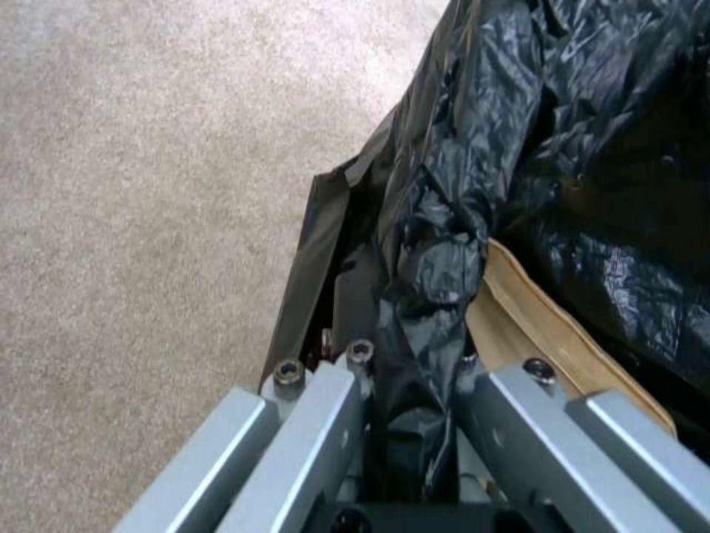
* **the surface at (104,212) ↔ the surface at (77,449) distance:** 0.169 m
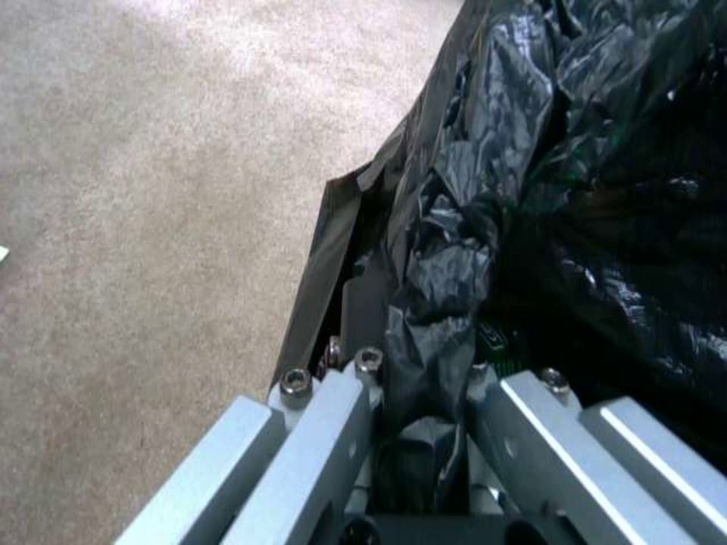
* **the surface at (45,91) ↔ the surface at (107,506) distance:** 0.504 m
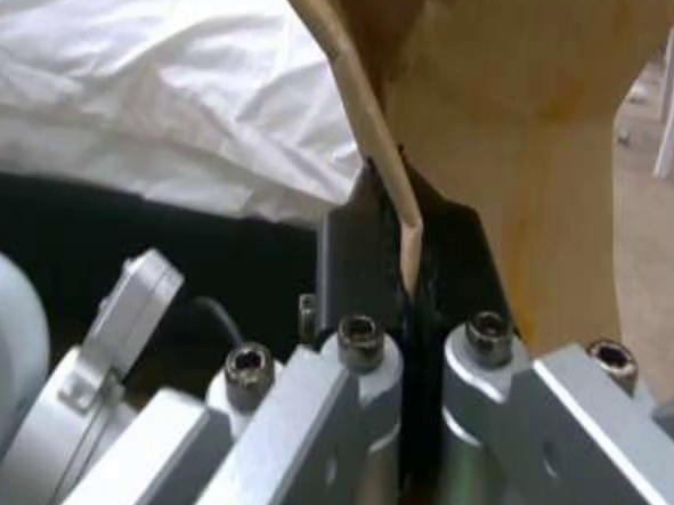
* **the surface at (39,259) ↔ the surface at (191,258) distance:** 0.216 m
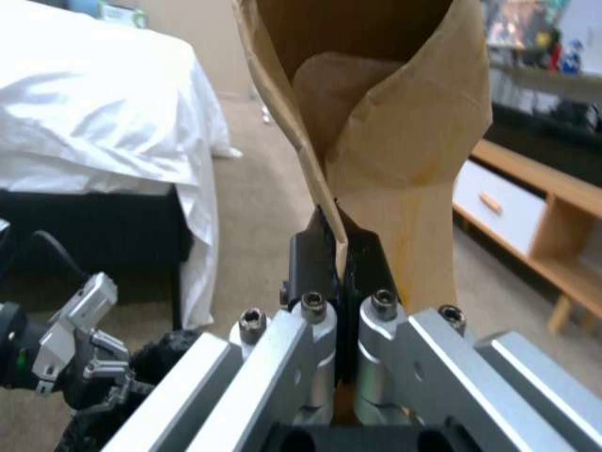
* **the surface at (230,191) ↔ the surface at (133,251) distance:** 0.955 m
